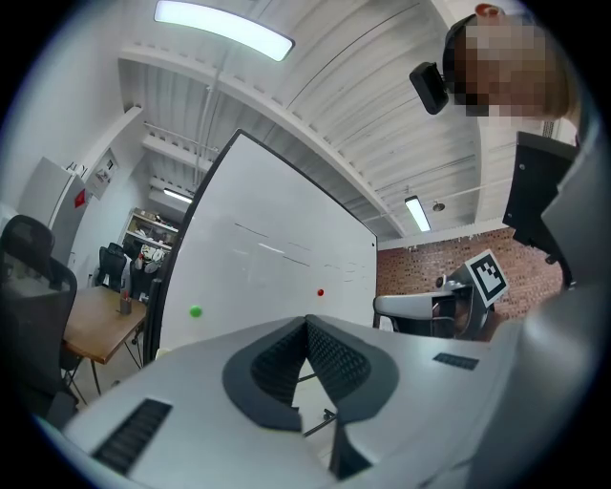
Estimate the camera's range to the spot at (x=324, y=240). Close to 0.763 metres.
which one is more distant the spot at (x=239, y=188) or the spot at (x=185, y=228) The more distant is the spot at (x=239, y=188).
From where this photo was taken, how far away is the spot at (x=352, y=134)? It's about 1.656 metres away.
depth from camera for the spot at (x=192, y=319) That's 0.316 metres.
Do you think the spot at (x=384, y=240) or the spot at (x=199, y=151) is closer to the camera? It looks like the spot at (x=199, y=151) is nearer.
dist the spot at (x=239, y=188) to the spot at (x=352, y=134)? Best guess: 1.947 metres.
